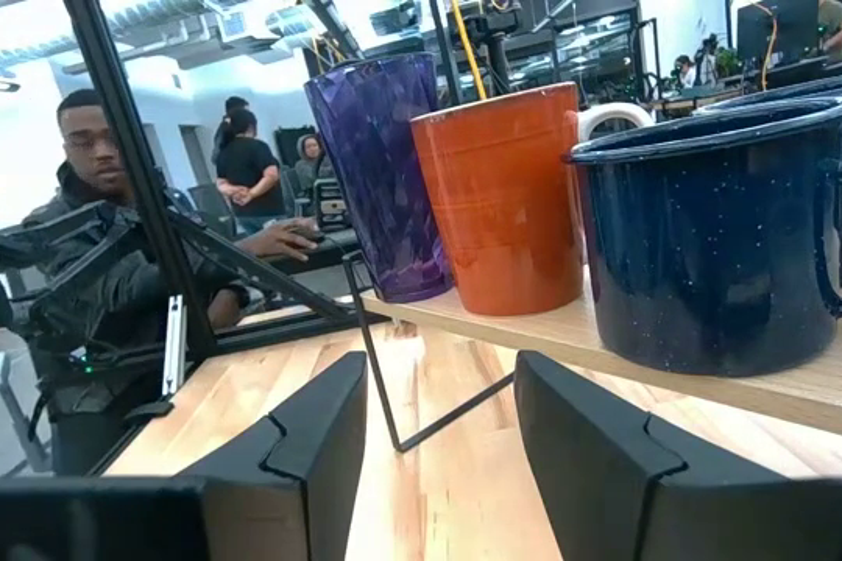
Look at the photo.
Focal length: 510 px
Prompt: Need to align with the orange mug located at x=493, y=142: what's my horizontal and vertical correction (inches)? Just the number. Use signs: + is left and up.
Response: (-1.4, 1.3)

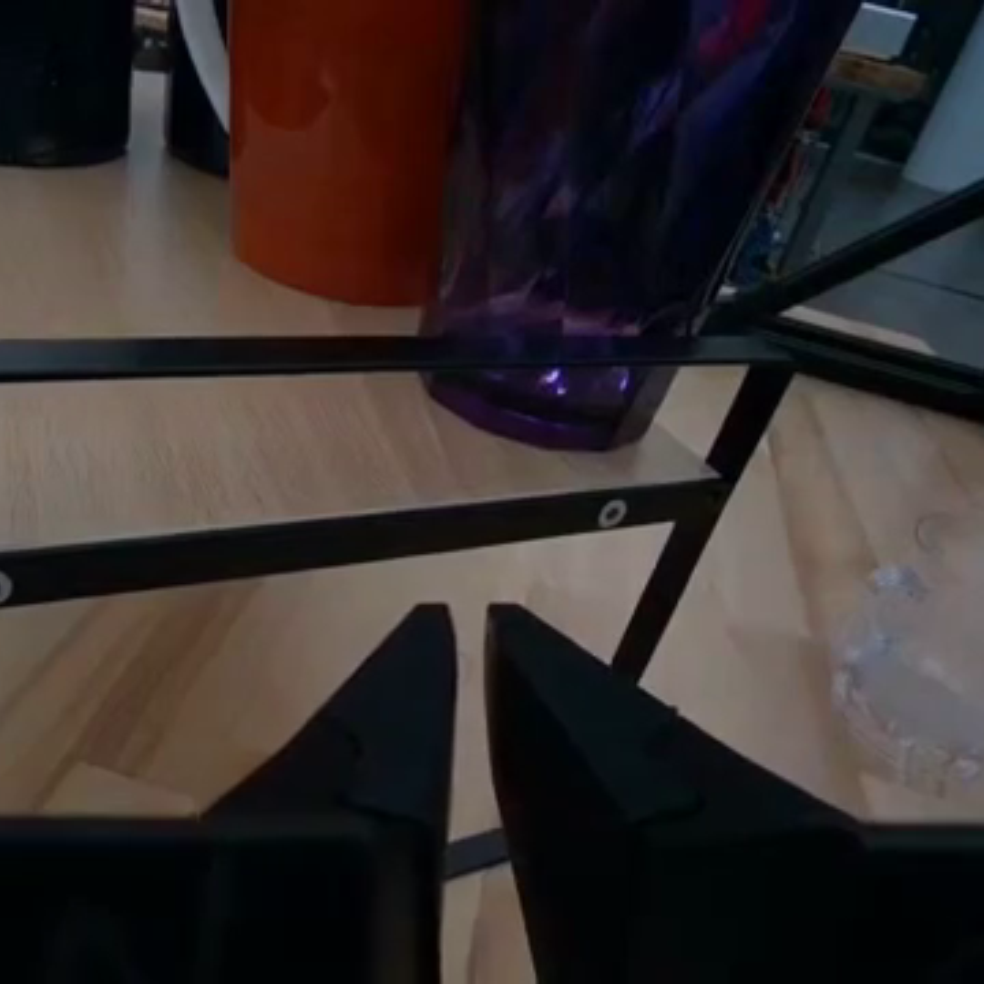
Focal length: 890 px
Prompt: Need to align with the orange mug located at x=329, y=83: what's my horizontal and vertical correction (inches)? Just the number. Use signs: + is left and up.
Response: (1.2, 3.2)

